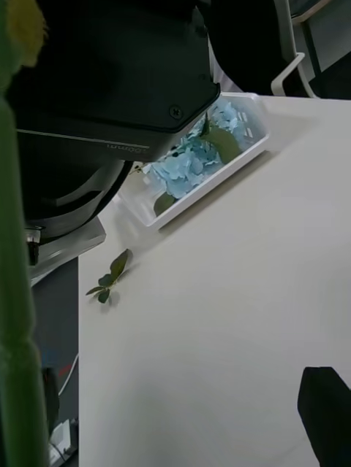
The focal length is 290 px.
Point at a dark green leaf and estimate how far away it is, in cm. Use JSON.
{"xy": [164, 201], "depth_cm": 69.8}
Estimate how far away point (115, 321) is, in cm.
51.4
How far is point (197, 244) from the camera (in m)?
0.539
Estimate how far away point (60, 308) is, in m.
2.204
